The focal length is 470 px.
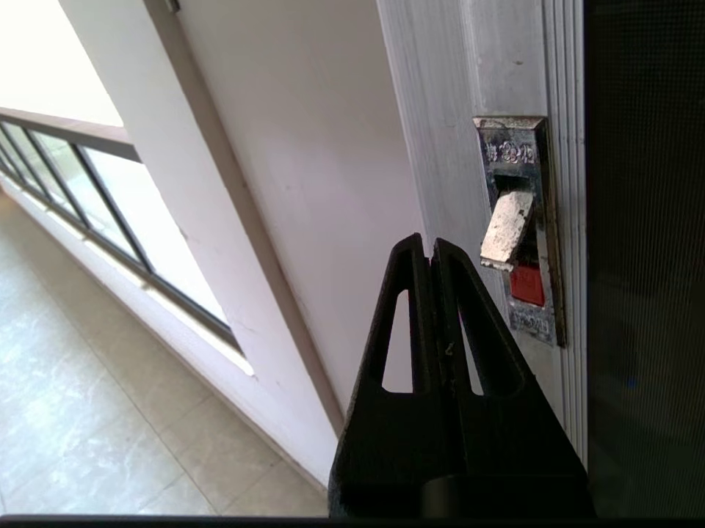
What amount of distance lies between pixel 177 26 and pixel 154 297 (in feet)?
5.262

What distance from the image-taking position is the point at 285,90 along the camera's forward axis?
0.598 m

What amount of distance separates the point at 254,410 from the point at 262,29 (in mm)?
1517

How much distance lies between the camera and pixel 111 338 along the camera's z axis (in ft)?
9.329

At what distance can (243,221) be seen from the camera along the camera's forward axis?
859 mm

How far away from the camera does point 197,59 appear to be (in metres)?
0.721

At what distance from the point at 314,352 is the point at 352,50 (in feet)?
2.276

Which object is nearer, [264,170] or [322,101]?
[322,101]

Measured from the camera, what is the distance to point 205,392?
2.260m

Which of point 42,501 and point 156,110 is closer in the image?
point 156,110

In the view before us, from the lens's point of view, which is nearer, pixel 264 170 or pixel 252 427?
pixel 264 170

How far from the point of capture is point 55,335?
3.050 meters

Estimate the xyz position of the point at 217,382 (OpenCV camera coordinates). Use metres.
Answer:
(-0.571, 0.500, 2.057)

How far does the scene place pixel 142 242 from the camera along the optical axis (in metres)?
2.055

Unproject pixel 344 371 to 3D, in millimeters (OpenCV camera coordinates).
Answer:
(-16, 218, 973)

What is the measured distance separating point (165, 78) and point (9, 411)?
251.7 cm

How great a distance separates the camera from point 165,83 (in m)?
0.776

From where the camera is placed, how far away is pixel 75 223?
306.0cm

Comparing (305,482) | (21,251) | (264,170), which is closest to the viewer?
(264,170)

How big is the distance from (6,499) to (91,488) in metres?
0.386

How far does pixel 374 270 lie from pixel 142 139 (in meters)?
0.647

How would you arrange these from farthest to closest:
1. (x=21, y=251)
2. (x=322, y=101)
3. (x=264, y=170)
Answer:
(x=21, y=251) → (x=264, y=170) → (x=322, y=101)

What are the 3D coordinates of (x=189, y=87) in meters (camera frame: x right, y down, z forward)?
(-0.247, -0.268, 0.741)
